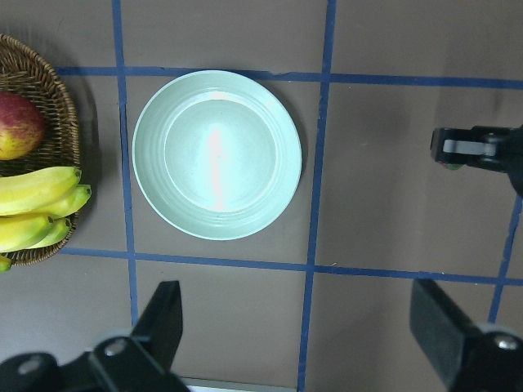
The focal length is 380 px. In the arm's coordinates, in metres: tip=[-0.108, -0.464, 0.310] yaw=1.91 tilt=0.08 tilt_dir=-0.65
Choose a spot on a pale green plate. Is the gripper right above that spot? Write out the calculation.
Pale green plate: at (216, 151)
Going straight down, the gripper lands at: (299, 166)
Error right in the image ~ -0.098 m
Error up in the image ~ 0.017 m
Image right, in the arm's axes = (cos(yaw), sin(yaw)) = (cos(1.91), sin(1.91)) = (-0.333, 0.943)
Image up, in the arm's axes = (-sin(yaw), cos(yaw)) = (-0.943, -0.333)
Move = error right * image right + error up * image up = -0.098 * (-0.333, 0.943) + 0.017 * (-0.943, -0.333) = (0.017, -0.098) m
Target = tip + move = (-0.108, -0.464) + (0.017, -0.098) = (-0.091, -0.562) m
Length of the move = sqrt(0.017**2 + (-0.098)**2) = 0.099 m
Lined up (within 0.02 m)? 0.099 >= 0.02, so no
